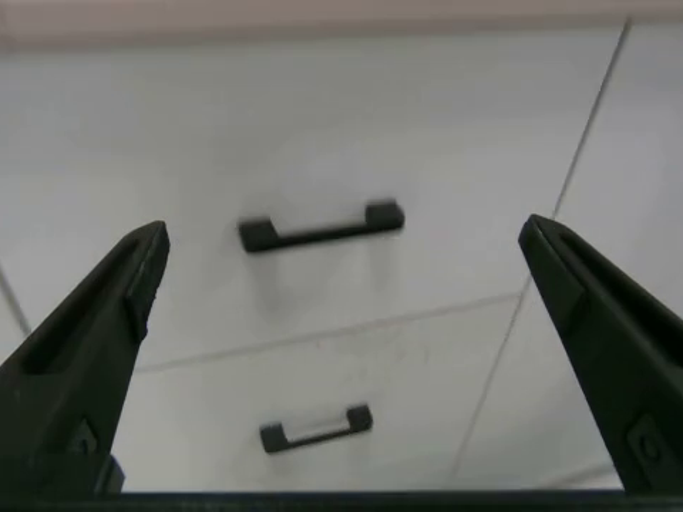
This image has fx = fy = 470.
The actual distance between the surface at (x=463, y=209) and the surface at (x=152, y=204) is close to 0.196 m.
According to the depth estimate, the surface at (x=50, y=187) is 0.200 m from the camera.
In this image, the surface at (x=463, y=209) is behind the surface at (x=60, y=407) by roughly 0.248 m.
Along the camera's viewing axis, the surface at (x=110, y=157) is 0.203 m out.
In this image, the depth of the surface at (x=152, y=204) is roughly 0.225 m.
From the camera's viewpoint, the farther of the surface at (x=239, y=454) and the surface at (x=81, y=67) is the surface at (x=239, y=454).
